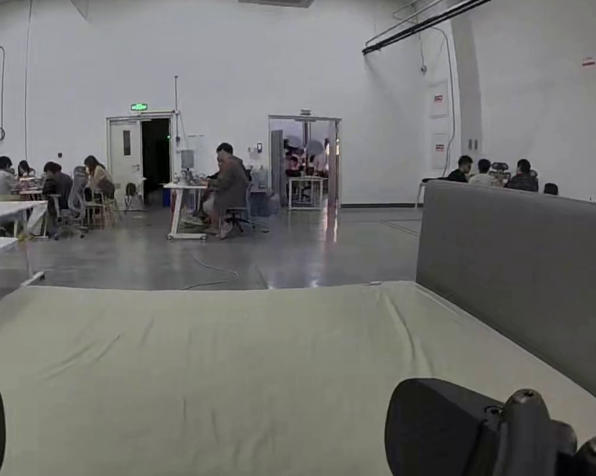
**Tell which is farther away: the point at (x=284, y=277) or the point at (x=257, y=212).
a: the point at (x=284, y=277)
b: the point at (x=257, y=212)**
b

**As seen in the photo, which lies farther from the camera: the point at (x=154, y=131) or the point at (x=380, y=411)?
a: the point at (x=380, y=411)
b: the point at (x=154, y=131)**
b

**How far does the camera sit from the point at (x=71, y=79)?
a: 8.54 metres
b: 3.56 metres
c: 5.52 metres**
c

**So how far away from us is the point at (x=263, y=212) in this picture?
a: 6.47 metres
b: 1.94 metres
c: 3.55 metres**
a

**distance camera the point at (x=184, y=97)
a: 11.75 metres
b: 6.41 metres**
b

**Estimate the distance that separates the point at (x=380, y=411) and the point at (x=257, y=212).
a: 3.26 metres
b: 5.81 metres
c: 10.38 metres**
b

**need distance the point at (x=71, y=79) to the point at (x=284, y=277)
a: 11.43 metres
b: 20.72 metres
c: 6.30 metres
d: 37.56 metres**
c

